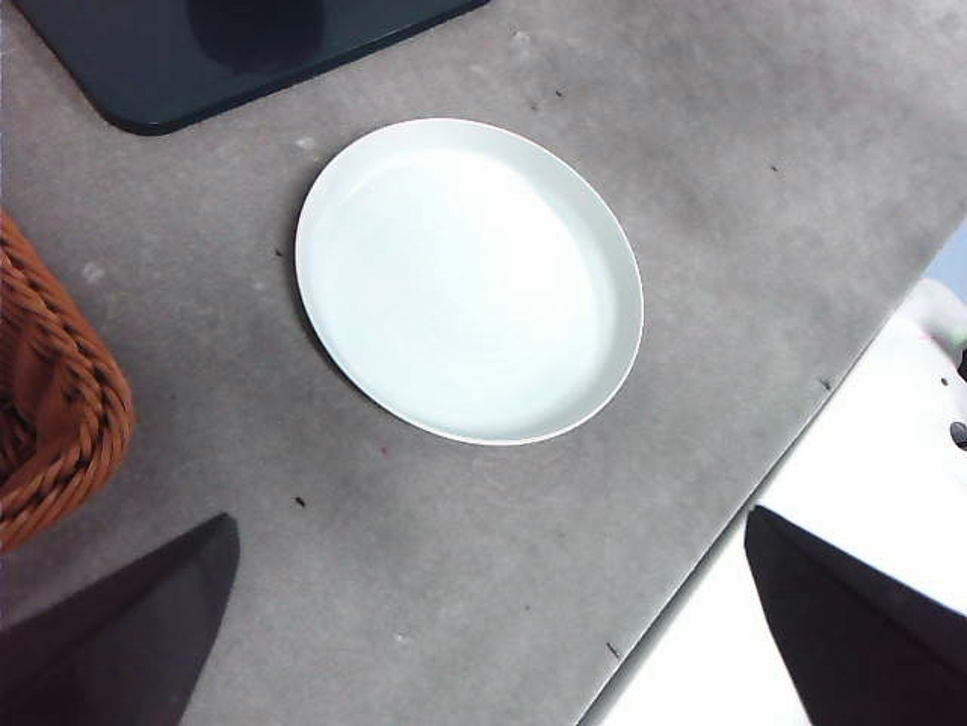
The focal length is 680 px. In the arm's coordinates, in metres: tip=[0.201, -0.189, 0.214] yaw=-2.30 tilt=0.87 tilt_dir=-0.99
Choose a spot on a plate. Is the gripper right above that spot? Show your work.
Plate: at (470, 279)
Going straight down, the gripper lands at: (367, 639)
Offset right in the picture: about 0.039 m
Offset up in the picture: about 0.180 m
Picture right, in the arm's axes = (cos(yaw), sin(yaw)) = (cos(-2.30), sin(-2.30)) = (-0.666, -0.746)
Picture up, in the arm's axes = (-sin(yaw), cos(yaw)) = (0.746, -0.666)
Move = offset right * picture right + offset up * picture up = 0.039 * (-0.666, -0.746) + 0.180 * (0.746, -0.666) = (0.108, -0.149) m
New position = tip + move = (0.201, -0.189) + (0.108, -0.149) = (0.309, -0.338) m
Length of the move = sqrt(0.108^2 + (-0.149)^2) = 0.184 m
Lined up (within 0.02 m)? 0.184 >= 0.02, so no
